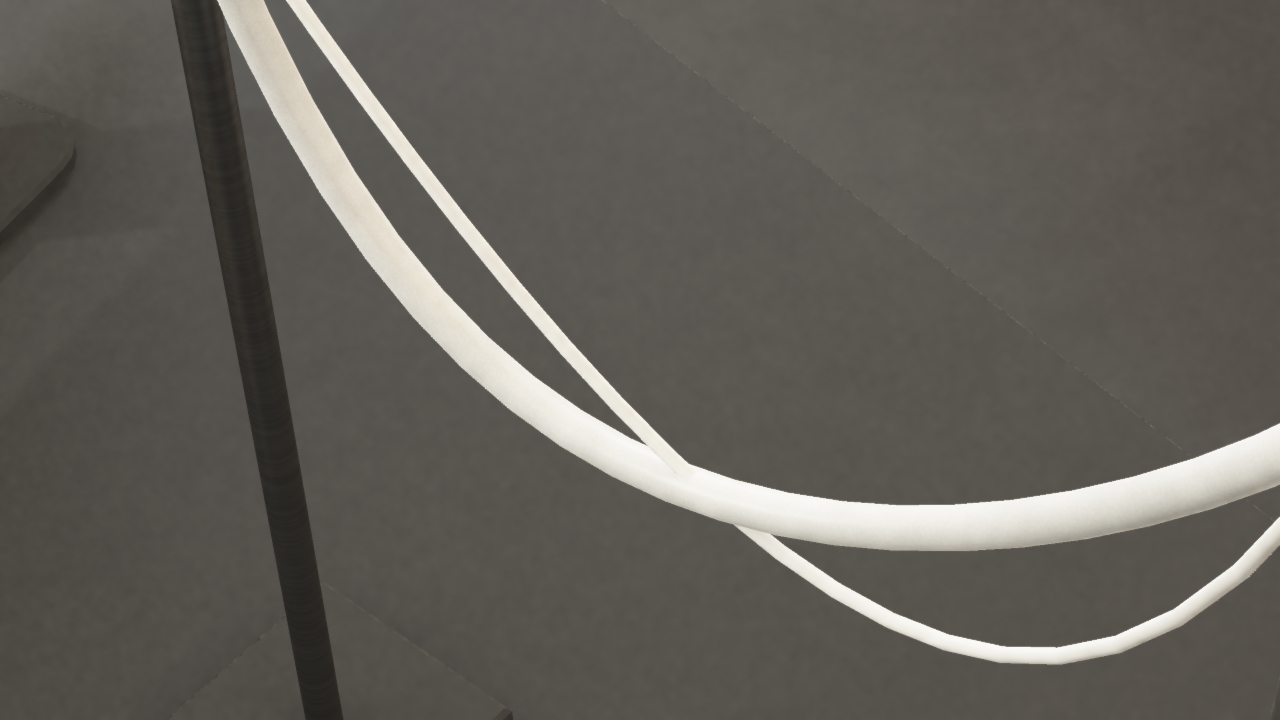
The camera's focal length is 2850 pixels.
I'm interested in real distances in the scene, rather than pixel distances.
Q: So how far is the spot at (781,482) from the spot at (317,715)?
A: 8.3 inches
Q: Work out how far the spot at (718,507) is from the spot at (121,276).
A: 20.3 inches
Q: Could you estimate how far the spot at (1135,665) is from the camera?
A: 40.8 inches
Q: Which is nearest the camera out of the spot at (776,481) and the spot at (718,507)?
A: the spot at (718,507)
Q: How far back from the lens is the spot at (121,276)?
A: 46.6 inches
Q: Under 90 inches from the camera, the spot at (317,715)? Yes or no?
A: yes
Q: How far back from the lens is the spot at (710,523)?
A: 42.8 inches
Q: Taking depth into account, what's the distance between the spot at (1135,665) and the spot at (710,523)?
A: 6.6 inches
